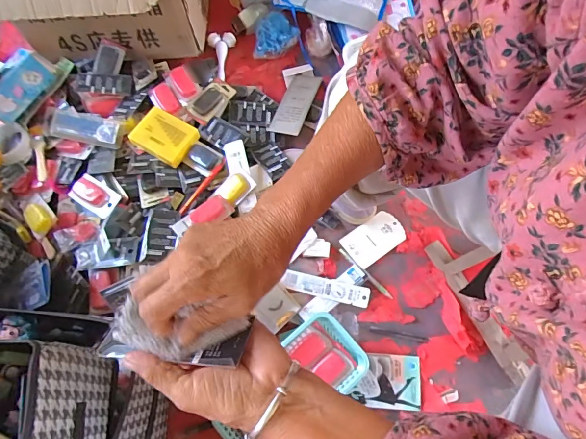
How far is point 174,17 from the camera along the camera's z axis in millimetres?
802

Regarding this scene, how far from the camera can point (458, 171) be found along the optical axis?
342mm

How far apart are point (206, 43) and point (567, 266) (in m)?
0.89

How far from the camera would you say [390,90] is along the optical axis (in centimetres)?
28.0

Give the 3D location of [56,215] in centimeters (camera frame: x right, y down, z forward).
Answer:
(-46.3, -0.7, 73.8)

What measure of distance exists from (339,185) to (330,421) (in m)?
0.17

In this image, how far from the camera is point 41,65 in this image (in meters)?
0.80

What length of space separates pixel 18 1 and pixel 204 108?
1.176 feet

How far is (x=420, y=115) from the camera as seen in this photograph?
286mm

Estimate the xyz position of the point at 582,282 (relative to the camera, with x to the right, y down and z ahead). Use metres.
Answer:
(0.135, 0.029, 0.176)

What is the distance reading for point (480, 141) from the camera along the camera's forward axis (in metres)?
0.31

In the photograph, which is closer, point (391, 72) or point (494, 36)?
point (494, 36)

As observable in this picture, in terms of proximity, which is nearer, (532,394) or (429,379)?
(532,394)

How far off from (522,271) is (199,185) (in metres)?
0.61

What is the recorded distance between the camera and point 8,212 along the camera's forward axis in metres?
0.78

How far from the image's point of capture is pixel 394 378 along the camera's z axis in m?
0.68

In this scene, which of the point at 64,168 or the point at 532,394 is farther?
the point at 64,168

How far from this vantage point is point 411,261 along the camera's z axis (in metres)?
0.75

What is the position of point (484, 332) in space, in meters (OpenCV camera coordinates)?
(0.346, 0.205, 0.683)

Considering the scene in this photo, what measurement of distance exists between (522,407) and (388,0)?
0.89 meters

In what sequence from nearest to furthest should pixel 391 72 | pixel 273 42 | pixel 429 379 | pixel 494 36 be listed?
1. pixel 494 36
2. pixel 391 72
3. pixel 429 379
4. pixel 273 42

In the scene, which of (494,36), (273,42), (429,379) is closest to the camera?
(494,36)

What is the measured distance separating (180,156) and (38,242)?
32.4 cm
